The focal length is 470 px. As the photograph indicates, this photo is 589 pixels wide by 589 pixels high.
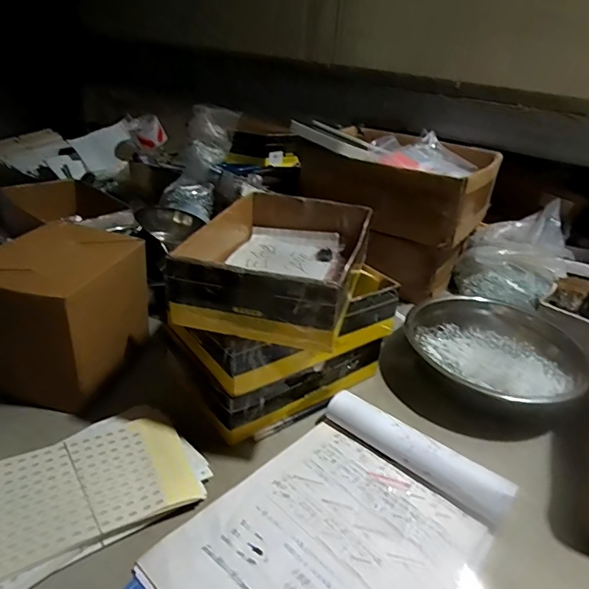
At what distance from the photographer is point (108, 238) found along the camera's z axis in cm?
59.1

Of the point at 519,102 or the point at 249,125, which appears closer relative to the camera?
the point at 519,102

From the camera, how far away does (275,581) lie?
405 mm

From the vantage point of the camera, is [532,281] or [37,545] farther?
[532,281]

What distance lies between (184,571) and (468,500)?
28.0 cm

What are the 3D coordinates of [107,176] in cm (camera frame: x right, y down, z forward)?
(-46.8, -29.5, 120.4)

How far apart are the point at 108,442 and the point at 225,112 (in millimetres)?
749

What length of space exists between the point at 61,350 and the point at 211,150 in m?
0.61

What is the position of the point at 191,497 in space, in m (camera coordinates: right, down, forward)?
(-0.100, 0.197, 0.455)

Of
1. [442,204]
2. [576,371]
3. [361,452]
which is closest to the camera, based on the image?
[361,452]

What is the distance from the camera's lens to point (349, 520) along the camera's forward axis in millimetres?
460

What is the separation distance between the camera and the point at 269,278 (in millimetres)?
429

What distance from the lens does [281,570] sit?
41.3 centimetres

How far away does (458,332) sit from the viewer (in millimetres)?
747

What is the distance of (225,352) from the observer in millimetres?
483

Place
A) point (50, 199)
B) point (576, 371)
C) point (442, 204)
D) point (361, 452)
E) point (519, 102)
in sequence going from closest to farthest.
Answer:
point (361, 452)
point (576, 371)
point (442, 204)
point (519, 102)
point (50, 199)

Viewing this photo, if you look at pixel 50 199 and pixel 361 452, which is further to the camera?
pixel 50 199

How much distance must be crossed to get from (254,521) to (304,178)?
60.1 centimetres

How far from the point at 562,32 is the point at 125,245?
0.77 meters

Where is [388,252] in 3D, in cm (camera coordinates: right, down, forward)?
(17.3, -7.7, 86.9)

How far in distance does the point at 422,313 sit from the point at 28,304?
1.695 feet

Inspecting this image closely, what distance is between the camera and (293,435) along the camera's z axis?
0.57 m

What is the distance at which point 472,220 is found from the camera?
2.716ft
